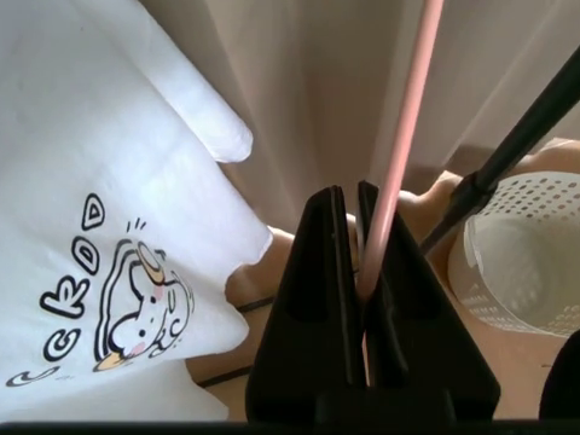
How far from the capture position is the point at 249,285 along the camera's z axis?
3.882ft

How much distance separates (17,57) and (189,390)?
63.9 centimetres

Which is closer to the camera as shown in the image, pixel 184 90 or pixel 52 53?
pixel 52 53

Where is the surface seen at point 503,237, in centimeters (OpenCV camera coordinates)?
(63.3, 5.8, 112.7)

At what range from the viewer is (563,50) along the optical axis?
0.642 metres

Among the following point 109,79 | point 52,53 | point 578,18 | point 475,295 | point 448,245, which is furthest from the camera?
point 448,245

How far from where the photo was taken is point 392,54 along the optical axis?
498 mm

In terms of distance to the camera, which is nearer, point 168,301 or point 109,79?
point 109,79

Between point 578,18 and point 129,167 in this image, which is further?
point 578,18

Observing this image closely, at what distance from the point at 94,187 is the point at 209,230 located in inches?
9.92

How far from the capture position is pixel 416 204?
3.976 ft

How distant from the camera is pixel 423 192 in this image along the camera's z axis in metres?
1.197

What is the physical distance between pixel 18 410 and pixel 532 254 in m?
1.197

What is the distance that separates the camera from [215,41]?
0.398 m

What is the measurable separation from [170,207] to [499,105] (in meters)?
0.735

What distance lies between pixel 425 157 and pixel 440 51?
372 millimetres

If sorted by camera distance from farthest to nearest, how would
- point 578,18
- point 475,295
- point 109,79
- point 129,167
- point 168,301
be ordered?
point 475,295 > point 578,18 > point 168,301 > point 129,167 > point 109,79

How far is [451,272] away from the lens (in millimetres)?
1069

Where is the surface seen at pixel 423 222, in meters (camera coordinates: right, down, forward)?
(0.409, 0.016, 1.184)

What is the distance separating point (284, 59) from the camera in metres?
0.512

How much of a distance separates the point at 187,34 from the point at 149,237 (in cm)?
22.5

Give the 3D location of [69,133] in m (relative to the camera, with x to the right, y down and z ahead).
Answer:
(-0.158, -0.061, 0.295)

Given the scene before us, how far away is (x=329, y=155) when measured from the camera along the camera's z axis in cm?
84.8
